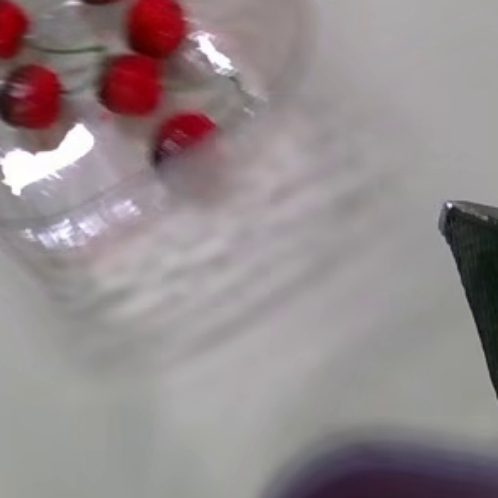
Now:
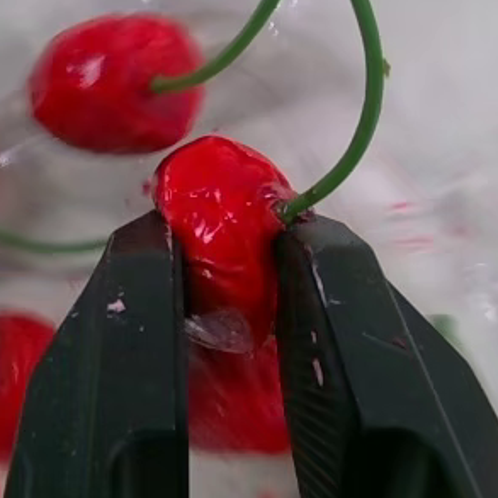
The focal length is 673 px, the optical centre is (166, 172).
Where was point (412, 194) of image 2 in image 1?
[223, 29]
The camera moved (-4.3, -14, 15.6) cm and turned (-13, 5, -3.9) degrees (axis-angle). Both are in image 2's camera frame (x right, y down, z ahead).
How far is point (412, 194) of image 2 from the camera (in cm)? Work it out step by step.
In image 1: (223, 29)
Lens distortion: small
Corrected for the turn = (223, 29) rotated by (13, -5, 3.9) degrees = (182, -138)
Disparity in y = -138 - 194 = -332 px
Pixels from centre = -138 - 172 = -310 px
Depth = (focal length * move down - pixels from centre * move ahead) / disparity = (673 * (-14) - (-310) * 15.6) / (-332) = (-9422 - (-4836)) / (-332) = -4586 / (-332) = 13.8 cm
